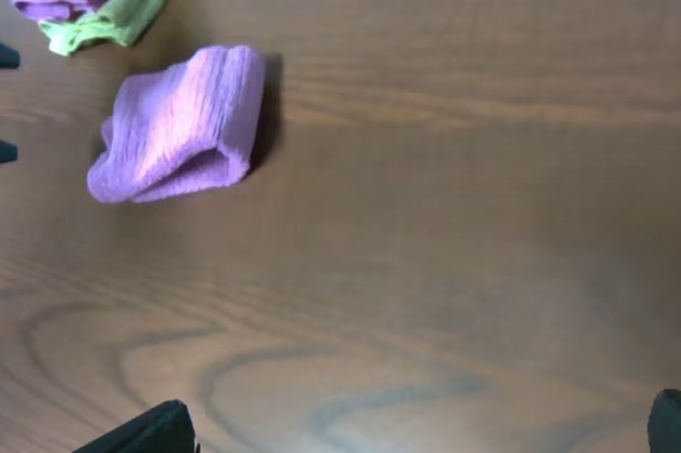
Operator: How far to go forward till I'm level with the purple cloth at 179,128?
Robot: Something like 30.3cm.
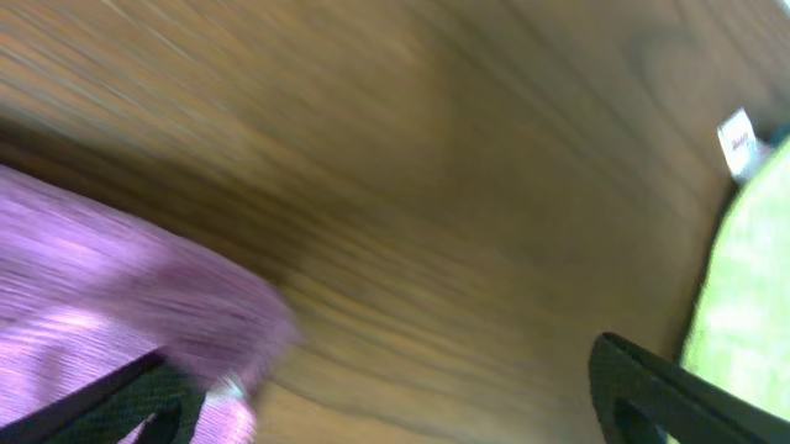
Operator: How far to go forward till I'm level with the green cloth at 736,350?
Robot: Something like 11.7cm.
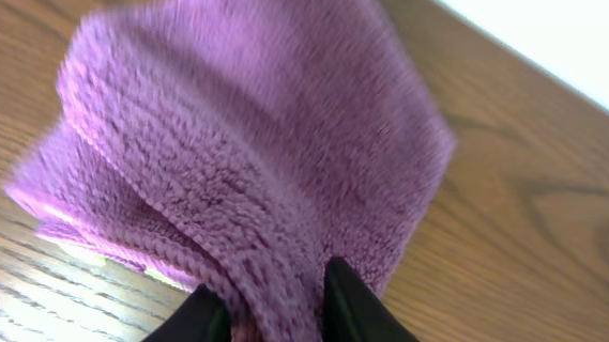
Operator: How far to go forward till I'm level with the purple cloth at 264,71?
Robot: Something like 15.3cm.
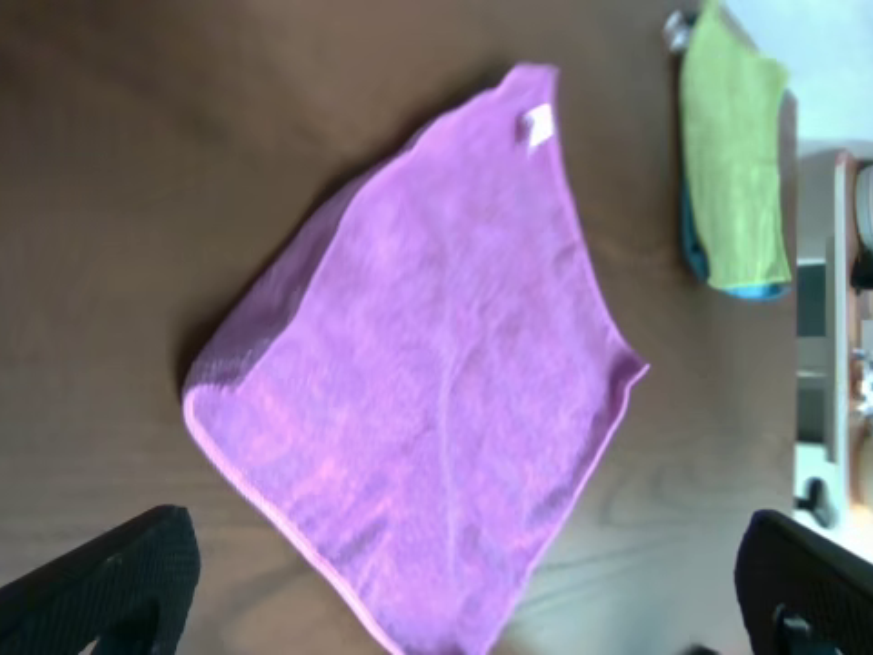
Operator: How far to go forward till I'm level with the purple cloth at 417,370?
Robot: Something like 22.6cm.
